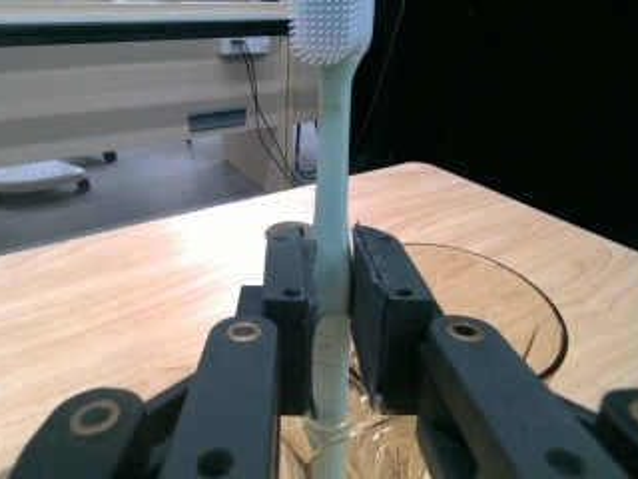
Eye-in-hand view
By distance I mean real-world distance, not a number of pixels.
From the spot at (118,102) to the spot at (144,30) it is 38 centimeters.
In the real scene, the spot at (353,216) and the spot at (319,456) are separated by 33 centimeters, point to point.
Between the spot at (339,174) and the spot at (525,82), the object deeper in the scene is the spot at (525,82).
